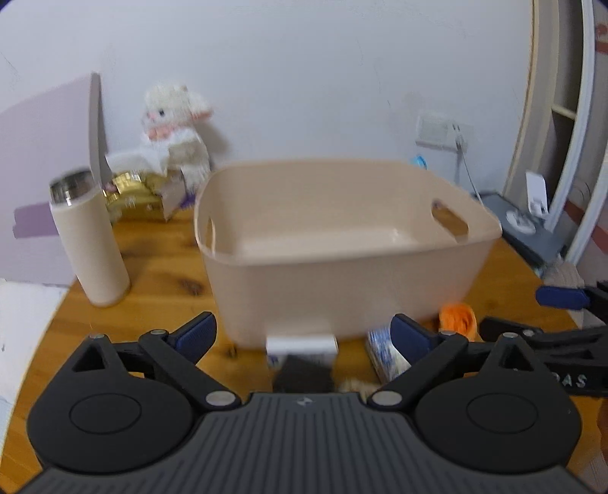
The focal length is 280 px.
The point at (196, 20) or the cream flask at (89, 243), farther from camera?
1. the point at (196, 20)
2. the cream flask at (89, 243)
1
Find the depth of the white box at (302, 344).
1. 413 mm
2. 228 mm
2
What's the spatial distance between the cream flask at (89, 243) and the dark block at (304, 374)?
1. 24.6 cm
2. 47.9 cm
1
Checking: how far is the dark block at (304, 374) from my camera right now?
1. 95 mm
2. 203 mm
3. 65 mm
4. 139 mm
2
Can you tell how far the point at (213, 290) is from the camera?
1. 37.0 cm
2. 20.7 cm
2
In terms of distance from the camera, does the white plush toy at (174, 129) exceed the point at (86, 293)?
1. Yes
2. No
1
